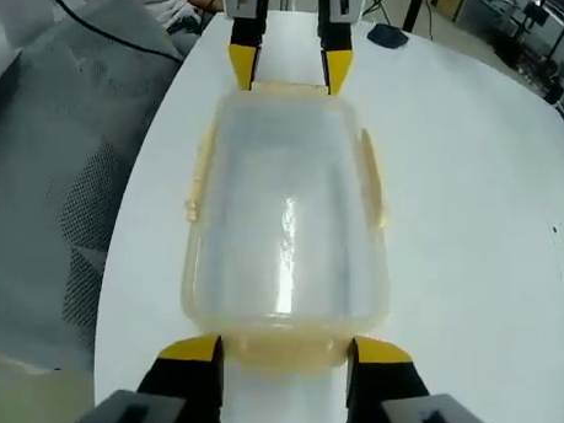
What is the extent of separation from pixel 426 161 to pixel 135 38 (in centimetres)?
41.1

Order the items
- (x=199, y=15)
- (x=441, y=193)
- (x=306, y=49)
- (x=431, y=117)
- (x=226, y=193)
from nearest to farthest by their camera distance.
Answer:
(x=226, y=193) < (x=441, y=193) < (x=431, y=117) < (x=306, y=49) < (x=199, y=15)

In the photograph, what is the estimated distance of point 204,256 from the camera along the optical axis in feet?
0.652

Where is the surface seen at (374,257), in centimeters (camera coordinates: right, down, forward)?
(7.8, 3.9, 20.7)

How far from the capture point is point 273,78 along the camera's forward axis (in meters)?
0.307

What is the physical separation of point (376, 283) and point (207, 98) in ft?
0.895

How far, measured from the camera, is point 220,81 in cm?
30.1

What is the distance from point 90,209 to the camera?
21.1 centimetres

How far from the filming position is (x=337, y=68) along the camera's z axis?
17.6cm

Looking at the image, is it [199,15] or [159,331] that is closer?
[159,331]

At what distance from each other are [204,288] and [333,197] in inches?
5.24

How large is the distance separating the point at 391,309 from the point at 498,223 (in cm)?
19.0

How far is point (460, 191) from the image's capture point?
248 millimetres

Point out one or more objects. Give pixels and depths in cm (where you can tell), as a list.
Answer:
- clear plastic food container [286, 212]
- white table [501, 205]: 24.5 cm

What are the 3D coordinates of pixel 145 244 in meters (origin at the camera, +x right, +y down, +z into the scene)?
(-0.118, 0.028, 0.201)

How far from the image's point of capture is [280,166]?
23.8 centimetres

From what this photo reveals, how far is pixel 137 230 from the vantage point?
20.6cm
